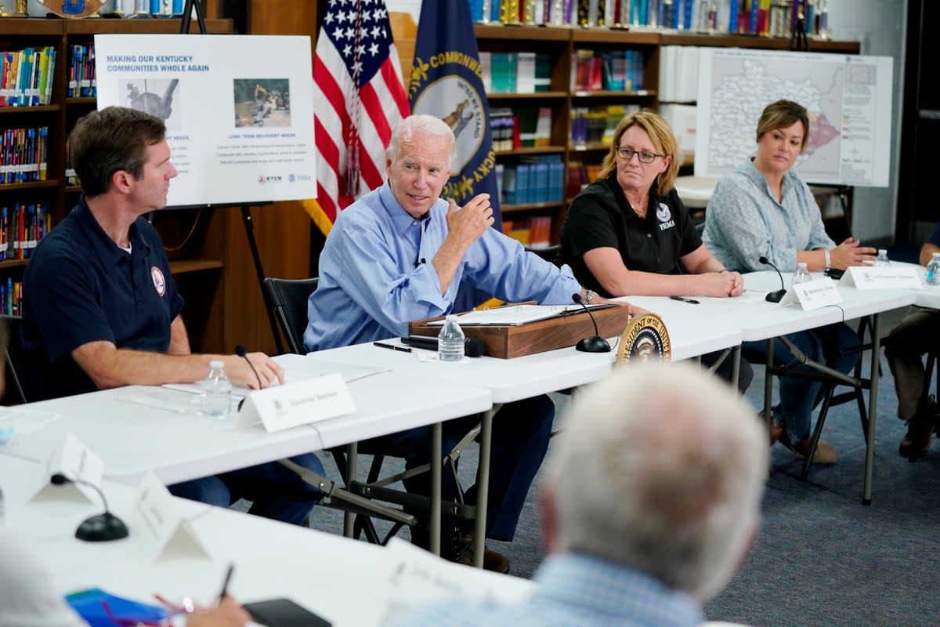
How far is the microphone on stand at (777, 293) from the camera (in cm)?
388.7
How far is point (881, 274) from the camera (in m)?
4.250
